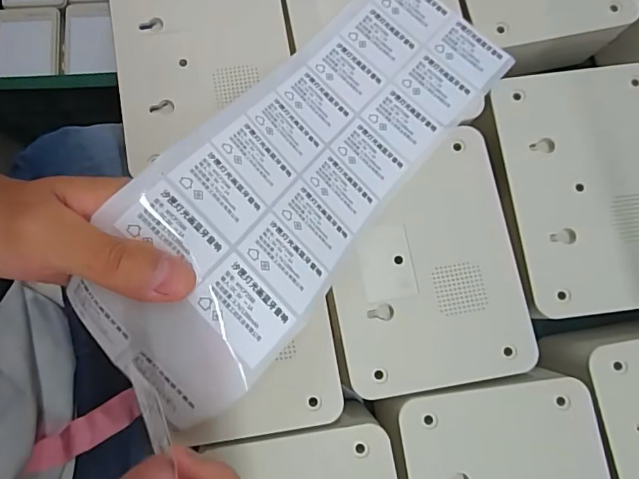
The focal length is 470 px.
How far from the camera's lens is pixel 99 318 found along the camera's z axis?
204mm

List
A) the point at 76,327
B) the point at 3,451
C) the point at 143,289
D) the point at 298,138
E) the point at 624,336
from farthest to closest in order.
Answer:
the point at 76,327, the point at 3,451, the point at 624,336, the point at 298,138, the point at 143,289

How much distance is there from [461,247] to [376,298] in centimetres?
5.6

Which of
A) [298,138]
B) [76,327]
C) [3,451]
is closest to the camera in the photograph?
[298,138]

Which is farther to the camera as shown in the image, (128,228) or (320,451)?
(320,451)

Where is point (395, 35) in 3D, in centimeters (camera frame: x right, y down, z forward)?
(4.4, -12.2, 28.5)

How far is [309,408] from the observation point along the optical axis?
256mm

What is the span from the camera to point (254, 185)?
220mm

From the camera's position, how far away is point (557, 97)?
0.295m

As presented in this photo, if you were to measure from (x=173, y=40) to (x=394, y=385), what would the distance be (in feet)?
0.764

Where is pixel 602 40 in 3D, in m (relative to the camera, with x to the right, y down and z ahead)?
(0.167, -0.120, 0.304)

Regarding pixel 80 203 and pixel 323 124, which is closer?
pixel 80 203

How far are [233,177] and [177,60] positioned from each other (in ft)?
0.342

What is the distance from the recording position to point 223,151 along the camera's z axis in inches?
8.42

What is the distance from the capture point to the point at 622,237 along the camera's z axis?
11.37 inches

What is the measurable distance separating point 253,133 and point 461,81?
0.135 m

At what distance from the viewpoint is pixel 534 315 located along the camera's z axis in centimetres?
28.0

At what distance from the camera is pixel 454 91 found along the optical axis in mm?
287

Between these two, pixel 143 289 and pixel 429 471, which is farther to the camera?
pixel 429 471

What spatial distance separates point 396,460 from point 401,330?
0.219ft

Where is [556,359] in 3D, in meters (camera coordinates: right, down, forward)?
(0.124, 0.063, 0.276)

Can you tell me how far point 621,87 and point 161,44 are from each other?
27.3 cm

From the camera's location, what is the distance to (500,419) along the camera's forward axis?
0.269 meters
